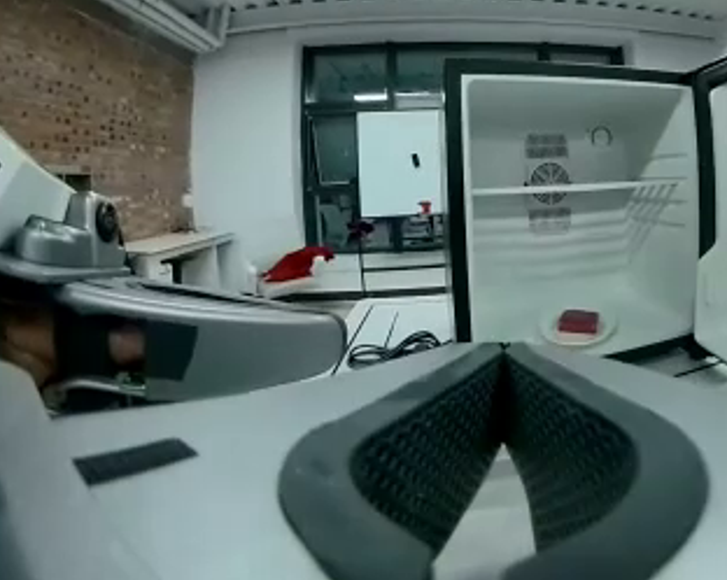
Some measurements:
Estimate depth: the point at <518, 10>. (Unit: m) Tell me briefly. 2.42 m or so.
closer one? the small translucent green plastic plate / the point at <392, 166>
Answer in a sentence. I'd need a view that shows the small translucent green plastic plate, and this one doesn't.
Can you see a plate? yes
